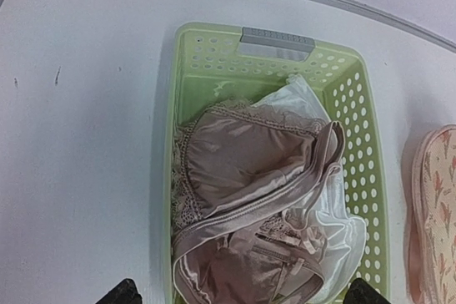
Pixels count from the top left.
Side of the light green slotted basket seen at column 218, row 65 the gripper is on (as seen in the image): right
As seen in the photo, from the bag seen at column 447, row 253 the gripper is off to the left.
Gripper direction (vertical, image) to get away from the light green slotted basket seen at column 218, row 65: down.
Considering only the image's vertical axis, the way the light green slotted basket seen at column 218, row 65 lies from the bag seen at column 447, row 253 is up.
